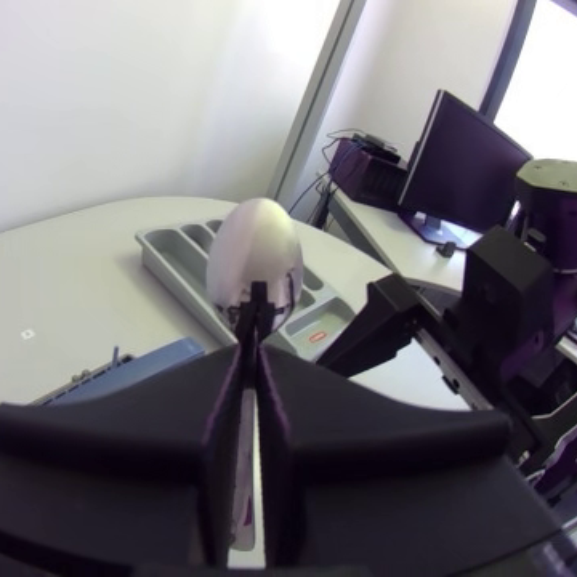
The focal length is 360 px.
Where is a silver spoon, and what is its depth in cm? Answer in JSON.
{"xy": [257, 258], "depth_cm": 11.3}
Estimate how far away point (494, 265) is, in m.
0.144
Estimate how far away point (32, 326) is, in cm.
44.7
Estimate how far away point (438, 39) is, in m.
1.592
